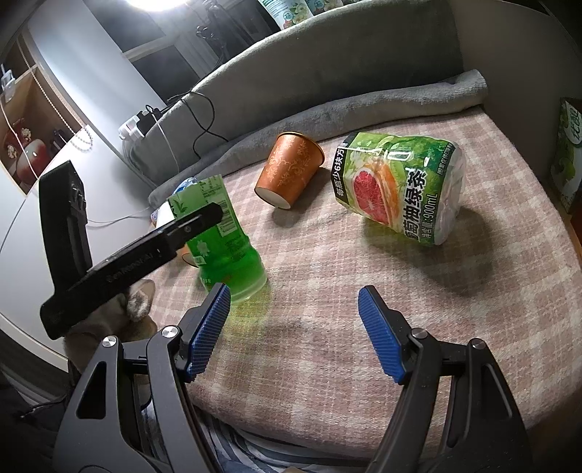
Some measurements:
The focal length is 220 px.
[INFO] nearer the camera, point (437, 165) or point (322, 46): point (437, 165)
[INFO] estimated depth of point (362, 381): 132 mm
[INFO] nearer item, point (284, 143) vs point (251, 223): point (284, 143)
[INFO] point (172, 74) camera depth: 807 mm
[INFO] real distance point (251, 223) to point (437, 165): 253 mm
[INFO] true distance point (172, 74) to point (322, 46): 985 mm
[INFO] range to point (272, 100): 357 mm
